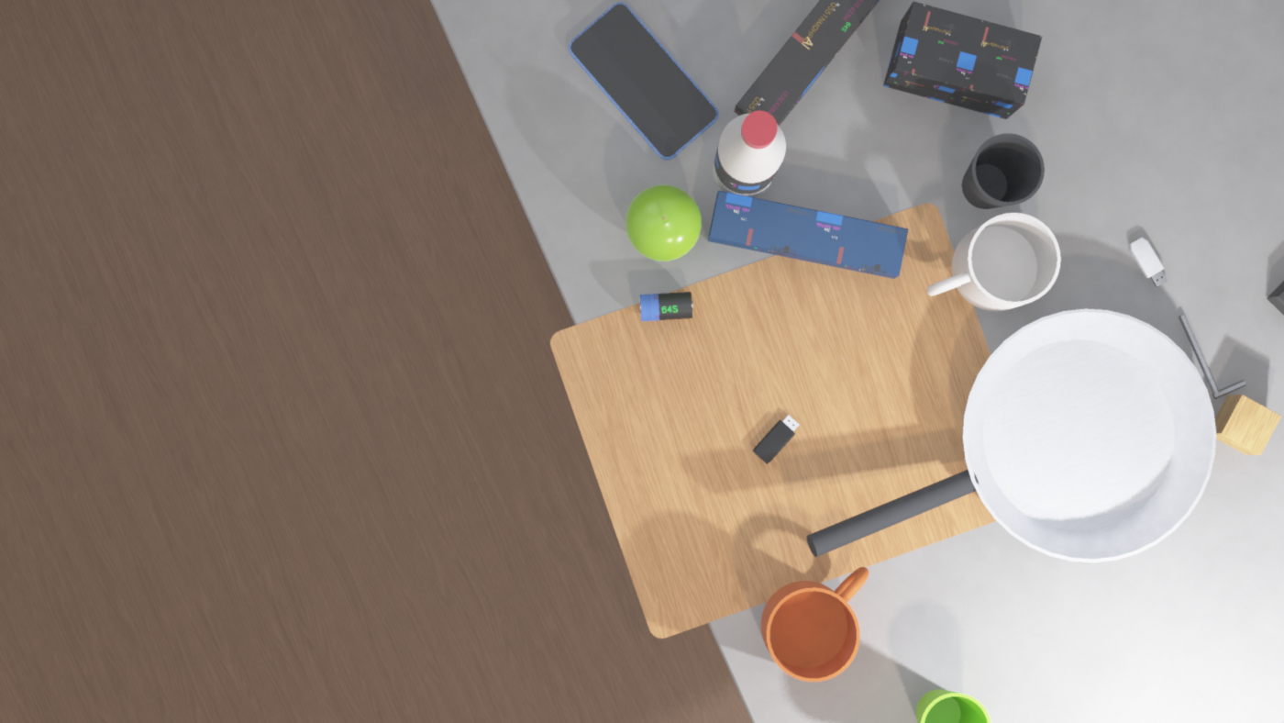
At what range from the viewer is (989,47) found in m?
1.628

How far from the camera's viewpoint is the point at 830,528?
1.624m

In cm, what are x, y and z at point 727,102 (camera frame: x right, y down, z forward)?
(8.4, -25.4, 170.8)

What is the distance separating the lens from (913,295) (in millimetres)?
1700

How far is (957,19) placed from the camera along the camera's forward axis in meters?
1.629

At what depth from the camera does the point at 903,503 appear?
5.366ft

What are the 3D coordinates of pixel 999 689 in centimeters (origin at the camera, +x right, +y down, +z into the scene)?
(34.6, 31.7, 168.5)

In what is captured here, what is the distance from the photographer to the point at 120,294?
2496mm

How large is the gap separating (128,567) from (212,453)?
20.0 centimetres

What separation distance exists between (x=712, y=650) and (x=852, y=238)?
97.4 cm

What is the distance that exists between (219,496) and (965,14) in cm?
131.5

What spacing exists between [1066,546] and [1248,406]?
8.55 inches

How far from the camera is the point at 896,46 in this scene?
167.8cm

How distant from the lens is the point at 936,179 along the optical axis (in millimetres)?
1705

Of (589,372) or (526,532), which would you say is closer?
(589,372)

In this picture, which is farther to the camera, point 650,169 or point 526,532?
point 526,532
